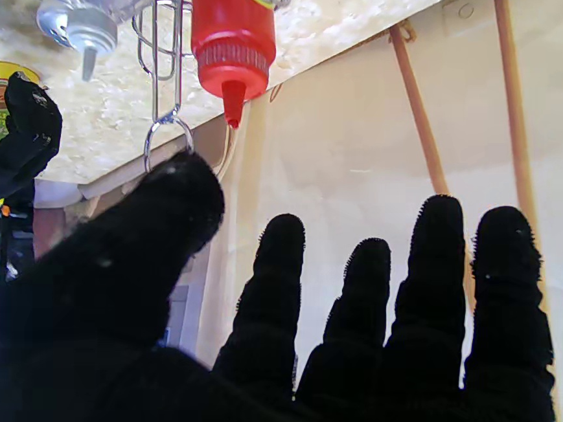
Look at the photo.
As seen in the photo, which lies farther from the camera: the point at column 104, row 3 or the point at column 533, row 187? point at column 533, row 187
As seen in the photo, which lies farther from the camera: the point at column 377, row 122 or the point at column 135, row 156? point at column 135, row 156
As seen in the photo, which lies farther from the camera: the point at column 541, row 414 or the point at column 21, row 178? point at column 21, row 178
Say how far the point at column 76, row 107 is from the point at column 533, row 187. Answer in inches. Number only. 21.9
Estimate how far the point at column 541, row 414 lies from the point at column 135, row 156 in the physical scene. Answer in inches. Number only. 29.2
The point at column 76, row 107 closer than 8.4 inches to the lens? no
